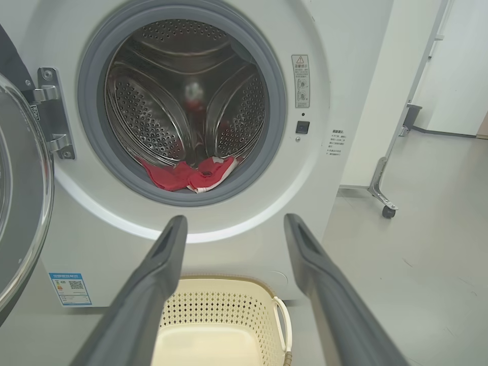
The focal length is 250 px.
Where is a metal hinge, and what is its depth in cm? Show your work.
Pixel: (49, 110)
Edge pixels: (39, 68), (59, 157)
Size in pixels = √((59 - 39)² + (157 - 68)²) = 91 px
Real size ≈ 13.3 cm
Depth = focal length · real size / size in pixels = 250 · 13.3 / 91 = 36.5 cm
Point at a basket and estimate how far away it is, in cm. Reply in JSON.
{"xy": [220, 331], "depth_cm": 53.5}
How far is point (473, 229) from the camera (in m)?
1.05
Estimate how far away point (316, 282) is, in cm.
6.9
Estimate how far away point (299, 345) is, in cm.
54.1
